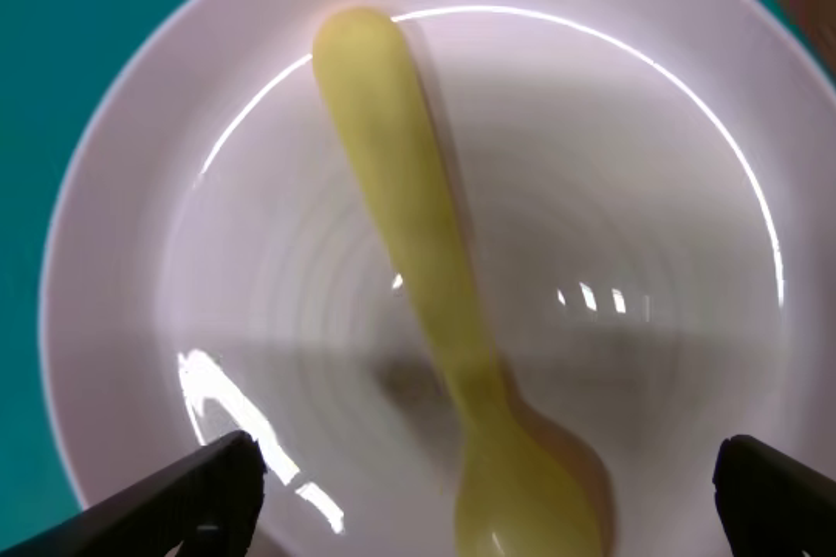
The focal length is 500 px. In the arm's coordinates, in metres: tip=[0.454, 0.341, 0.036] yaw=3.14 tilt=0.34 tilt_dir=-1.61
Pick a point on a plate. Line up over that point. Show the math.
Plate: pixel (694, 232)
Where the gripper would land: (486, 401)
Gap right in the image ≈ 0.051 m
Gap up in the image ≈ 0.043 m
Image right, in the arm's axes = (cos(yaw), sin(yaw)) = (cos(3.14), sin(3.14)) = (-1.000, 0.002)
Image up, in the arm's axes = (-sin(yaw), cos(yaw)) = (-0.002, -1.000)
Move = gap right × image right + gap up × image up = 0.051 × (-1.000, 0.002) + 0.043 × (-0.002, -1.000) = (-0.051, -0.043) m
New position = tip + move = (0.454, 0.341) + (-0.051, -0.043) = (0.403, 0.298) m
Distance to move = √((-0.051)² + (-0.043)²) = 0.067 m
Lined up before the move (within 0.02 m)? 0.067 ≥ 0.02, so no
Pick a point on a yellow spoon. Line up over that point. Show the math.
Yellow spoon: pixel (438, 302)
Where the gripper would land: (486, 401)
Gap right in the image ≈ -0.012 m
Gap up in the image ≈ 0.025 m
Image right, in the arm's axes = (cos(yaw), sin(yaw)) = (cos(3.14), sin(3.14)) = (-1.000, 0.002)
Image up, in the arm's axes = (-sin(yaw), cos(yaw)) = (-0.002, -1.000)
Move = gap right × image right + gap up × image up = -0.012 × (-1.000, 0.002) + 0.025 × (-0.002, -1.000) = (0.012, -0.025) m
New position = tip + move = (0.454, 0.341) + (0.012, -0.025) = (0.466, 0.316) m
Distance to move = √(0.012² + (-0.025)²) = 0.028 m
Lined up before the move (within 0.02 m)? 0.028 ≥ 0.02, so no
